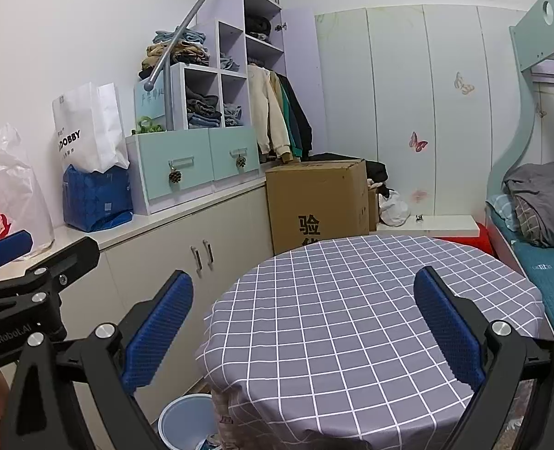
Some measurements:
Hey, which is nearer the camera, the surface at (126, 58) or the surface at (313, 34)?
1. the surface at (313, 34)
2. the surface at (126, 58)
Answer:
2
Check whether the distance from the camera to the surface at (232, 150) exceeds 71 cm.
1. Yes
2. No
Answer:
1
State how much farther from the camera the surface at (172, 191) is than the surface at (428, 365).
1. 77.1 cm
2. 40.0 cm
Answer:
1
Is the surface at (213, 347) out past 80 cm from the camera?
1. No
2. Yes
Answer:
1
